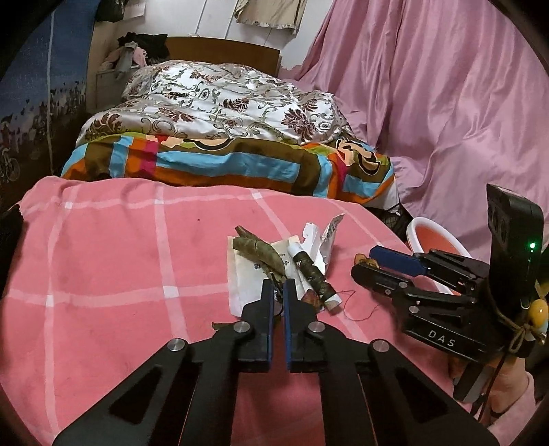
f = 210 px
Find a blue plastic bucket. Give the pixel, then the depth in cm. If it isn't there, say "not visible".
not visible
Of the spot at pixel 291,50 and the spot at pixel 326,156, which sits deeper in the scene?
the spot at pixel 291,50
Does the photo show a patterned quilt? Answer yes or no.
yes
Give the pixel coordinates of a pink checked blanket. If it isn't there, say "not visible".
103,257
